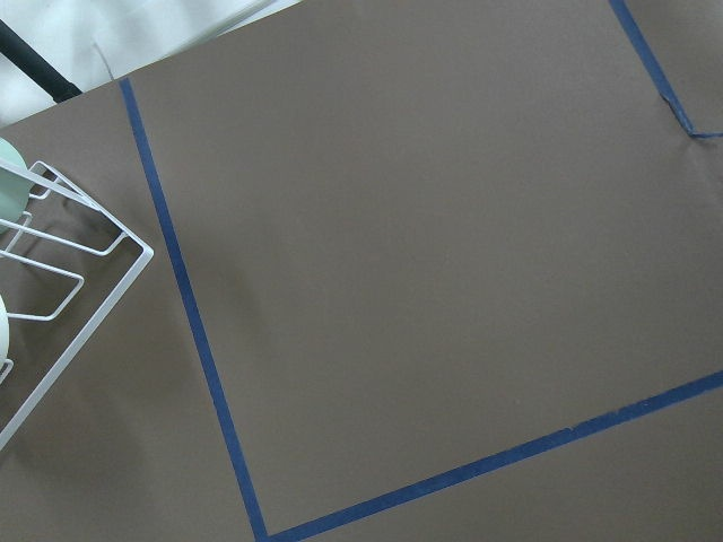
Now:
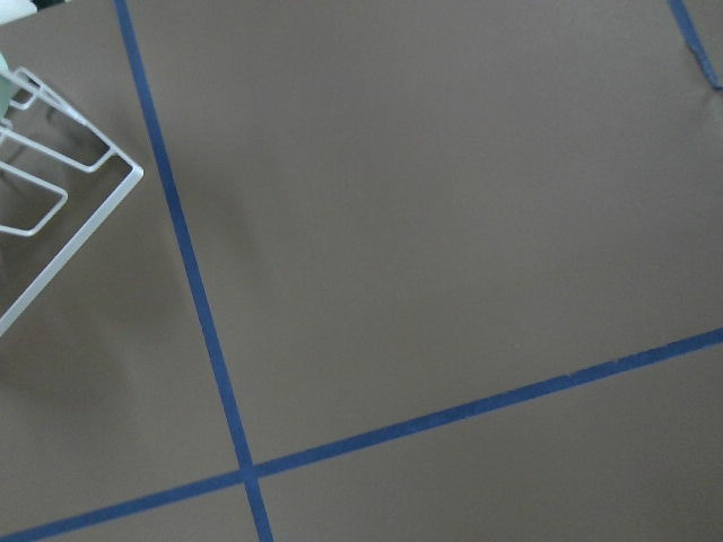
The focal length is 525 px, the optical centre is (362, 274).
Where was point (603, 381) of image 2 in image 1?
[607, 432]
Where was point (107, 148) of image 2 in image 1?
[120, 231]
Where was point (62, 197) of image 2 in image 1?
[79, 281]
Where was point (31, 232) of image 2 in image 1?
[50, 317]
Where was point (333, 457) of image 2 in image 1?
[346, 522]
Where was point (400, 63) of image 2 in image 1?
[387, 135]
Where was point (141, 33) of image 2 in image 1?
[146, 124]
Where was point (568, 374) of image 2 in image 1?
[572, 427]
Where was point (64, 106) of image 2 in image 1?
[79, 194]
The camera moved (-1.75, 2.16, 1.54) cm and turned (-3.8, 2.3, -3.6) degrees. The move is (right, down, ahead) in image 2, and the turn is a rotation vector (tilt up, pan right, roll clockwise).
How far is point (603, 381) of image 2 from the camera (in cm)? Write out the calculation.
Match in image 1: (607, 432)
Lens distortion: small
Corrected for the turn = (607, 432) rotated by (3.8, -2.3, 3.6) degrees = (569, 406)
Shift in x = 569 - 603 = -34 px
Pixels from centre = 569 - 362 = 207 px
Depth = (focal length · move right - pixels from centre · move ahead) / shift = (525 · (-1.75) - 207 · 1.54) / (-34) = (-918.75 - 318.78) / (-34) = -1237.53 / (-34) = 36.4 cm
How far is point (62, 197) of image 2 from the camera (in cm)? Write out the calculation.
Match in image 1: (79, 281)
Lens distortion: small
Corrected for the turn = (79, 281) rotated by (3.8, -2.3, 3.6) degrees = (52, 227)
Shift in y = 227 - 197 = 30 px
Pixels from centre = 227 - 274 = -47 px
Depth = (focal length · move down - pixels from centre · move ahead) / shift = (525 · 2.16 - (-47) · 1.54) / 30 = (1134 - (-72.38)) / 30 = 1206.38 / 30 = 40.2 cm
